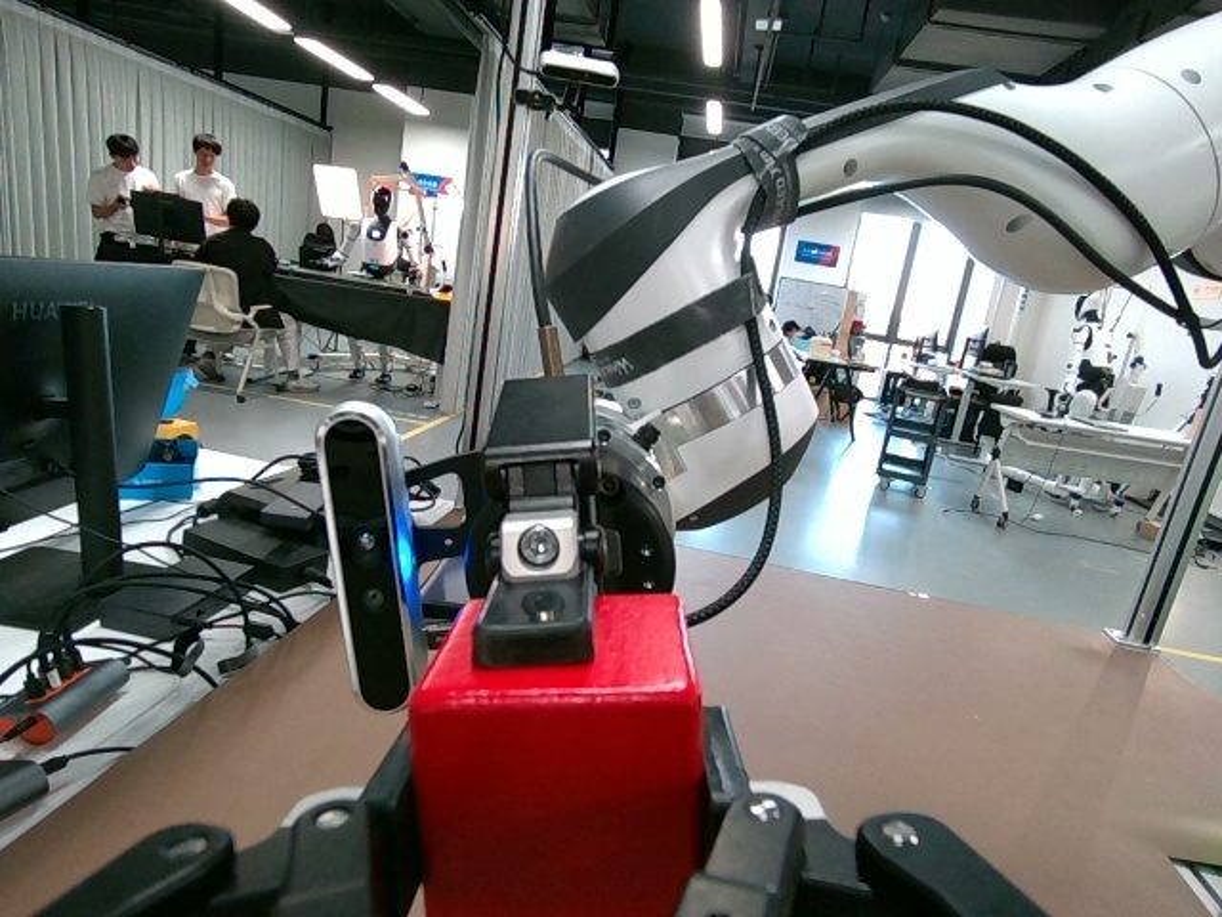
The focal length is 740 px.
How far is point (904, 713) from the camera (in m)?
0.91
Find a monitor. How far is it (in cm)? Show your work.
Position in the image: (79, 419)
Edges: (101, 264), (101, 558)
Apparent span = 558 − 264 = 294 px
Real span ≈ 33.9 cm
Depth = focal length × real span / apparent span = 740 × 33.9 / 294 = 85.3 cm
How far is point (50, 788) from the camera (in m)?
0.58
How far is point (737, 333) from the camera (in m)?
0.36
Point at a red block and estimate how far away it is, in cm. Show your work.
Position in the image: (558, 774)
Edges: (412, 762), (702, 754)
Apparent span = √((702 − 412)² + (762 − 754)²) = 290 px
Real span ≈ 5.0 cm
Depth = focal length × real span / apparent span = 740 × 5.0 / 290 = 12.8 cm
